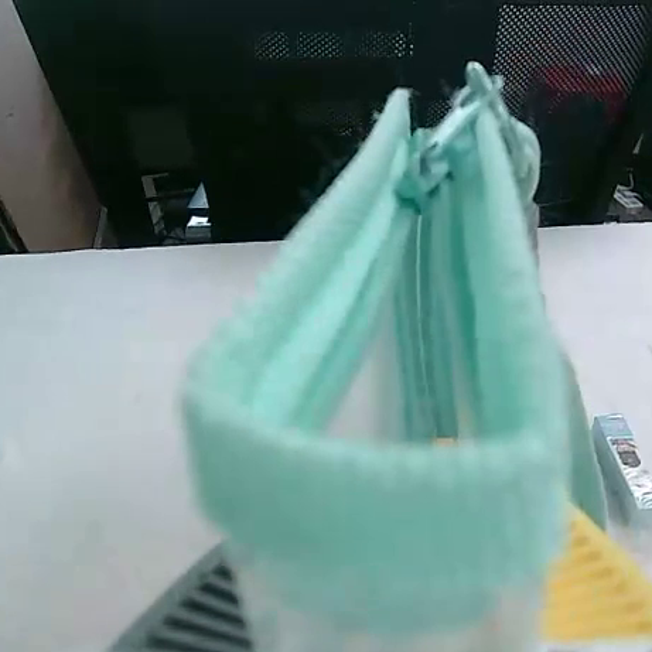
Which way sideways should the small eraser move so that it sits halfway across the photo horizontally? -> left
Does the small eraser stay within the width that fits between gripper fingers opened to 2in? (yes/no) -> Yes.
